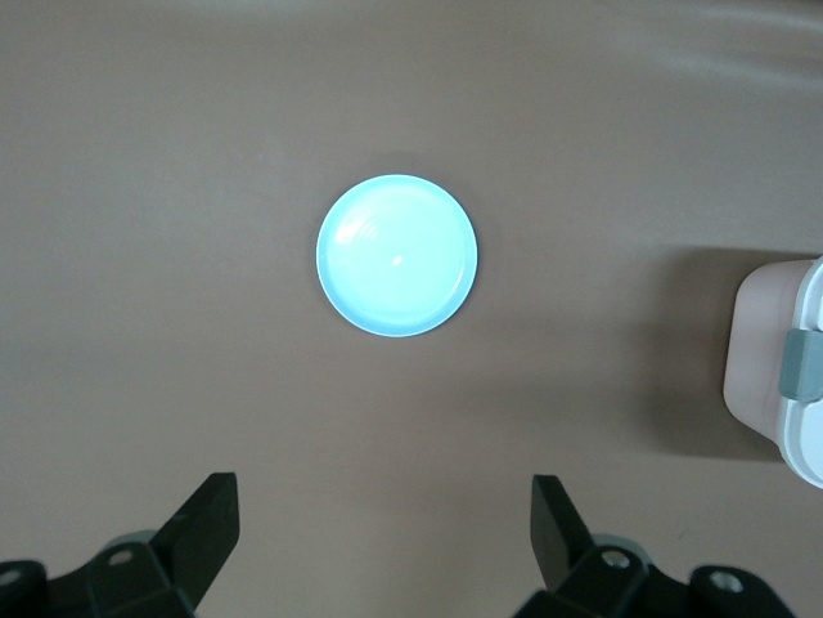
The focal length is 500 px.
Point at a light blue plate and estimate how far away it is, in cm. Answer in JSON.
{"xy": [397, 255], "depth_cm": 58.6}
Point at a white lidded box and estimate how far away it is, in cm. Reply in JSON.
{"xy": [785, 372], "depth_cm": 46.1}
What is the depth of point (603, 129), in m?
0.58
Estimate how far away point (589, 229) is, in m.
0.59
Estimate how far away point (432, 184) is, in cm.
56.6
